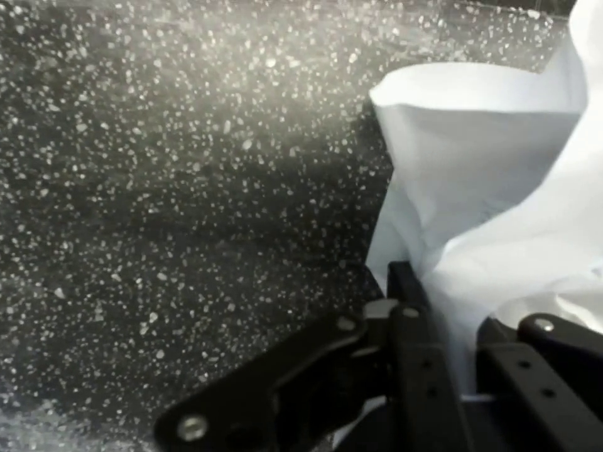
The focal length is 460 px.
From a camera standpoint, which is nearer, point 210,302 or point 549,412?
point 549,412

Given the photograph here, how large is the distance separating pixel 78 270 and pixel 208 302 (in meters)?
0.055

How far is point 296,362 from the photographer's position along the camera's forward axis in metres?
0.104

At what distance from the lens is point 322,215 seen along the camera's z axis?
0.187 meters

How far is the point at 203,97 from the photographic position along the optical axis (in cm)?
18.1

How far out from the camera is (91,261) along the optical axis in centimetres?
19.6

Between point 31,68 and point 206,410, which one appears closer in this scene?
point 206,410

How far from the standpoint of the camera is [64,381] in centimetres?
20.8

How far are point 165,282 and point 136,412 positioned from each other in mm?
63

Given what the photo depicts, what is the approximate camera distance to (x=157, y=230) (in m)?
0.192

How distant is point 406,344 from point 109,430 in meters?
0.167

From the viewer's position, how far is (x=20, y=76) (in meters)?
0.183

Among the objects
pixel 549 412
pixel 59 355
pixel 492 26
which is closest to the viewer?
pixel 549 412

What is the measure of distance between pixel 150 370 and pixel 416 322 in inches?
5.23

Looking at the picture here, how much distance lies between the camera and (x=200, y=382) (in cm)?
20.5

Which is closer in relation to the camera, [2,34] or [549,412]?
[549,412]

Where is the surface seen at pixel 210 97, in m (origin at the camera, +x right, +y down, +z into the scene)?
(-0.035, -0.050, 0.181)

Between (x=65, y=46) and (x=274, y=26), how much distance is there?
0.079 m

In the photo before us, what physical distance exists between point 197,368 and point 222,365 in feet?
0.035

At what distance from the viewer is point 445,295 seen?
0.131 metres

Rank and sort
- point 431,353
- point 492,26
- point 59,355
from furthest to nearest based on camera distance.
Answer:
1. point 59,355
2. point 492,26
3. point 431,353

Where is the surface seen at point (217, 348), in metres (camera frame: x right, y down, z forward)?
(-0.036, 0.053, 0.201)

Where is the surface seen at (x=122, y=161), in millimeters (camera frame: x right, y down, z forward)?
(-70, -26, 187)
